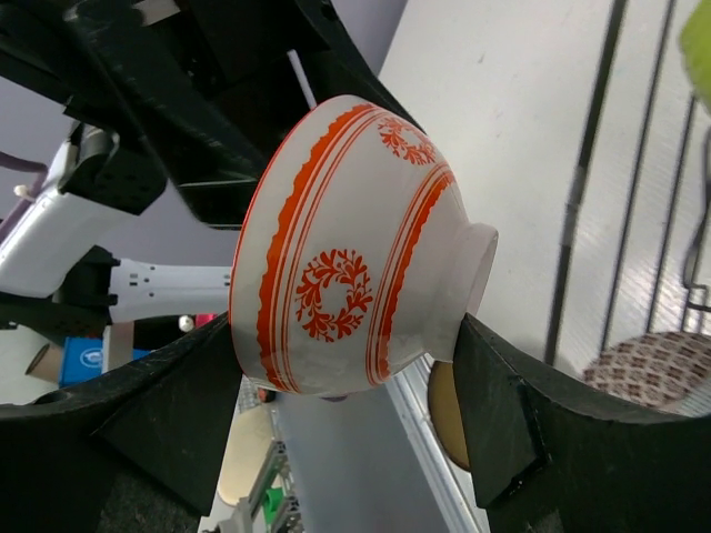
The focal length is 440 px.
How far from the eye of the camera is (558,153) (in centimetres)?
38.7

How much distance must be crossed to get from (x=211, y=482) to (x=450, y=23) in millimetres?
575

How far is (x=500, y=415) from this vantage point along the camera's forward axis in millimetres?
92

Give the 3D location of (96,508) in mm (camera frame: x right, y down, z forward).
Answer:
(-44, 40, 70)

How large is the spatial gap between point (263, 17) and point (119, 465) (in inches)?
7.69

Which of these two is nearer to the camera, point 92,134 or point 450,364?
point 92,134

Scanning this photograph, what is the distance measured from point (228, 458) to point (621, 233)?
156.3 centimetres

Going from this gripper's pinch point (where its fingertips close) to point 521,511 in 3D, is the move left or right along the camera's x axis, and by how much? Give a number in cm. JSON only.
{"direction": "right", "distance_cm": 3.5}

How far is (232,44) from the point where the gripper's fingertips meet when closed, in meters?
0.138

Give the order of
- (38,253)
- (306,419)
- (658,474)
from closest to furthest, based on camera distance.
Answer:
(658,474) → (38,253) → (306,419)

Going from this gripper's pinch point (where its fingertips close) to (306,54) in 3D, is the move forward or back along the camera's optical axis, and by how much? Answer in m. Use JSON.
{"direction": "forward", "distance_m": 0.058}

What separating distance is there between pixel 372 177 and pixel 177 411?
75 mm

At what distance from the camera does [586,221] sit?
358 mm

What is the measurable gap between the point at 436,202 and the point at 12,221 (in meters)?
0.413

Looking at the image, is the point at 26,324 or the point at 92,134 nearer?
the point at 92,134

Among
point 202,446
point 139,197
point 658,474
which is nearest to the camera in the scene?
point 658,474

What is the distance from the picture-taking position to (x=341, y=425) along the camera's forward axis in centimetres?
71.4

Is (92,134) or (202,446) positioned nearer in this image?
(202,446)

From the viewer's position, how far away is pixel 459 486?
462 millimetres

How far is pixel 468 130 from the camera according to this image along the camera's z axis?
496 millimetres

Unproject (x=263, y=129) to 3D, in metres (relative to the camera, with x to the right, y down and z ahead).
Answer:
(-0.051, -0.069, 0.221)

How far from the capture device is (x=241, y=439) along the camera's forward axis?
5.288ft

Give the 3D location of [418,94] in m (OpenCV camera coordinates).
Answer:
(0.074, -0.230, 0.592)

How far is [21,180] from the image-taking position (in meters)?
0.689

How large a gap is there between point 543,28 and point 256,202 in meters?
0.413

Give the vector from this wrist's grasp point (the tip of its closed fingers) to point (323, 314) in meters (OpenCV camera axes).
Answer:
(-0.006, -0.005, -0.030)

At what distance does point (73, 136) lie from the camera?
0.315 meters
